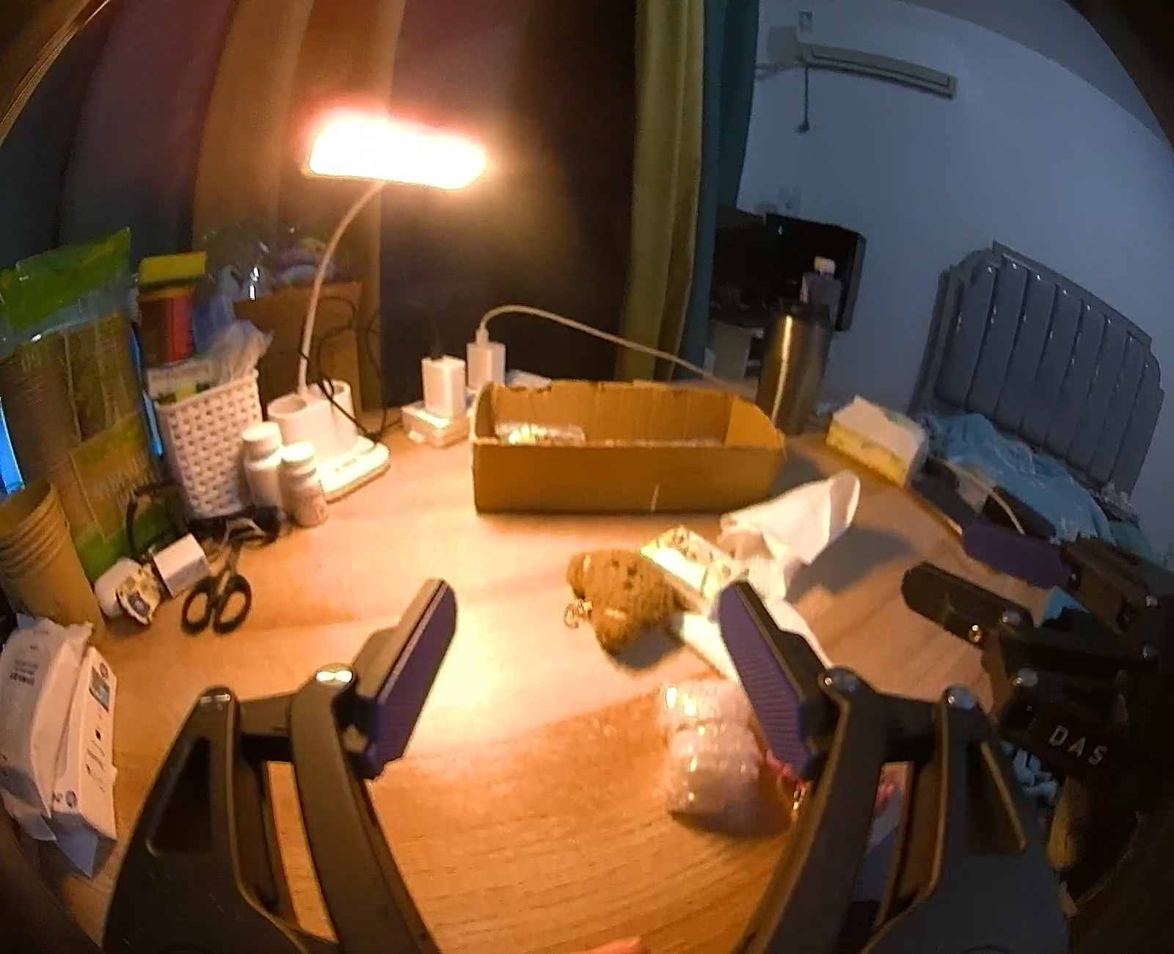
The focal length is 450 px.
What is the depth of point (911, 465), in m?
0.420
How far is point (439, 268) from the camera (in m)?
0.782
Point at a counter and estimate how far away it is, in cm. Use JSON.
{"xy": [456, 793], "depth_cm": 16.3}
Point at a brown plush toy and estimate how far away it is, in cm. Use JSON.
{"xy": [624, 599], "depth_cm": 25.3}
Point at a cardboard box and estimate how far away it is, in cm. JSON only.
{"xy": [624, 470], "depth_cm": 34.5}
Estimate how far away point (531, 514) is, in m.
0.366
